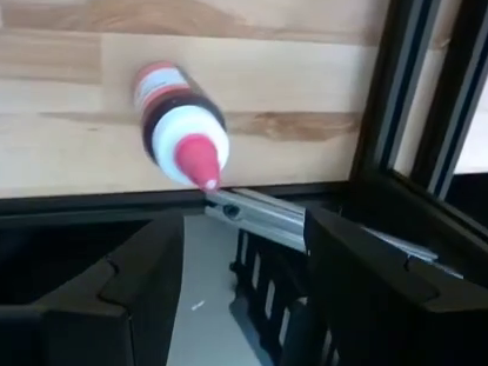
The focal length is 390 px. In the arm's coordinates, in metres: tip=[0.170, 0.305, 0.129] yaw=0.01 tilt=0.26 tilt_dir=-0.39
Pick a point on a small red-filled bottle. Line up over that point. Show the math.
Small red-filled bottle: pixel (186, 138)
Going straight down, the gripper lands at: (220, 168)
Gap right in the image ~ -0.012 m
Gap up in the image ~ 0.011 m
Image right, in the arm's axes = (cos(yaw), sin(yaw)) = (cos(0.01), sin(0.01)) = (1.000, 0.010)
Image up, in the arm's axes = (-sin(yaw), cos(yaw)) = (-0.010, 1.000)
Move = gap right * image right + gap up * image up = -0.012 * (1.000, 0.010) + 0.011 * (-0.010, 1.000) = (-0.012, 0.011) m
New position = tip + move = (0.170, 0.305) + (-0.012, 0.011) = (0.158, 0.316) m
Distance to move = sqrt((-0.012)**2 + 0.011**2) = 0.016 m
Already lined up (within 0.02 m)? 0.016 < 0.02, so yes
